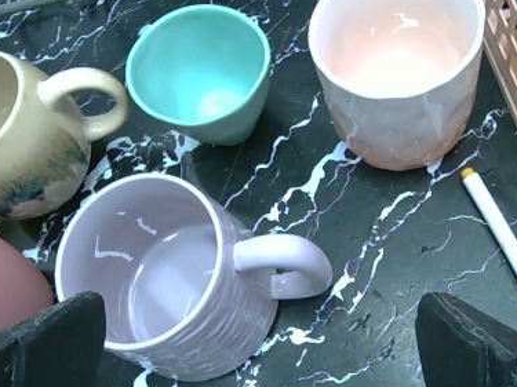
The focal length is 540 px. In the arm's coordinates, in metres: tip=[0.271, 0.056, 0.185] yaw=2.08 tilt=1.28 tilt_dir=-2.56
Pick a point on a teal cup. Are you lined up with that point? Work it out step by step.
Teal cup: at (199, 64)
Going straight down, the gripper lands at: (342, 384)
Offset right in the image ≈ -0.084 m
Offset up in the image ≈ 0.213 m
Image right, in the arm's axes = (cos(yaw), sin(yaw)) = (cos(2.08), sin(2.08)) = (-0.487, 0.873)
Image up, in the arm's axes = (-sin(yaw), cos(yaw)) = (-0.873, -0.487)
Move = offset right × image right + offset up × image up = -0.084 × (-0.487, 0.873) + 0.213 × (-0.873, -0.487) = (-0.145, -0.177) m
Goal = tip + move = (0.271, 0.056) + (-0.145, -0.177) = (0.126, -0.121) m
Length of the move = √((-0.145)² + (-0.177)²) = 0.229 m
Lined up (within 0.02 m)? 0.229 ≥ 0.02, so no
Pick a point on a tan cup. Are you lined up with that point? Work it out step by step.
Tan cup: at (28, 165)
Going straight down, the gripper lands at: (342, 384)
Offset right in the image ≈ -0.175 m
Offset up in the image ≈ 0.126 m
Image right, in the arm's axes = (cos(yaw), sin(yaw)) = (cos(2.08), sin(2.08)) = (-0.487, 0.873)
Image up, in the arm's axes = (-sin(yaw), cos(yaw)) = (-0.873, -0.487)
Move = offset right × image right + offset up × image up = -0.175 × (-0.487, 0.873) + 0.126 × (-0.873, -0.487) = (-0.025, -0.214) m
Goal = tip + move = (0.271, 0.056) + (-0.025, -0.214) = (0.246, -0.158) m
Length of the move = √((-0.025)² + (-0.214)²) = 0.215 m
Lined up (within 0.02 m)? 0.215 ≥ 0.02, so no
